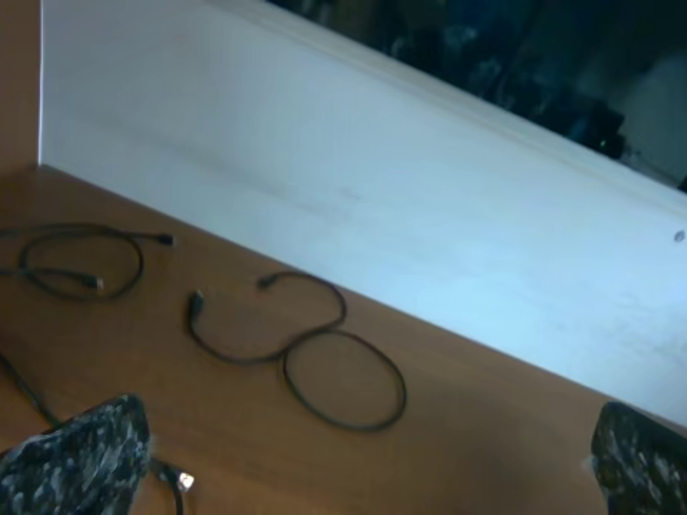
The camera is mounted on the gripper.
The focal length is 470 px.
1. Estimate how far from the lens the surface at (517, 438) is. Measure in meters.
0.677 m
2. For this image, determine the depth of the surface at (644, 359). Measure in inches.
32.6 in
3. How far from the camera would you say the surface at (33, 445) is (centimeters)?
7.3 cm
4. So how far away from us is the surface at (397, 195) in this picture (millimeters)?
768 mm
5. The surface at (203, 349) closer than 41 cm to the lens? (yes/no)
no
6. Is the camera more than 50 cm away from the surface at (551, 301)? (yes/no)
yes
